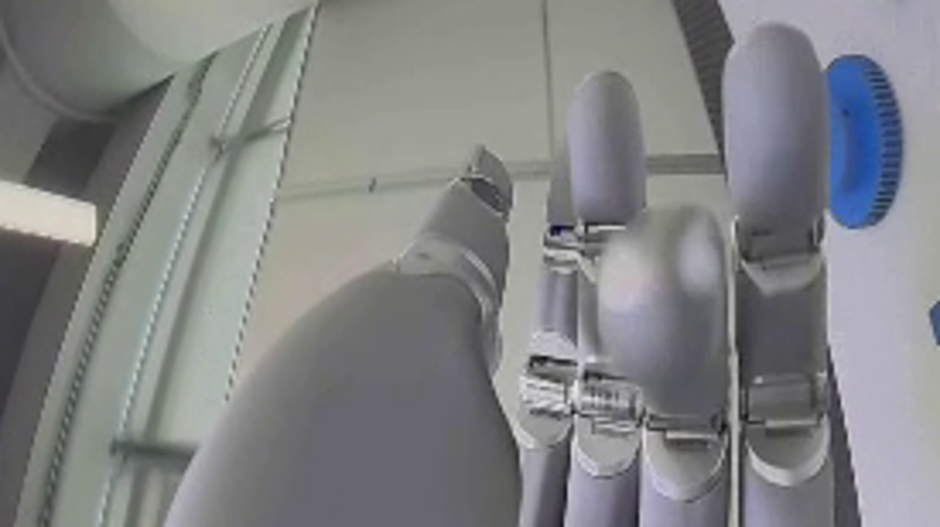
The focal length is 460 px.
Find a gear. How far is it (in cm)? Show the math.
Position in the image: (859, 138)
Edge pixels: (863, 55), (868, 223)
Apparent size = sqrt((868 - 863)^2 + (223 - 55)^2) = 168 px
Physical size ≈ 5.6 cm
Depth = focal length * physical size / apparent size = 460 * 5.6 / 168 = 15.3 cm
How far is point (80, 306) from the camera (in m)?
1.354
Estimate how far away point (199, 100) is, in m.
2.013
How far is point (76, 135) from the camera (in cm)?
154.5
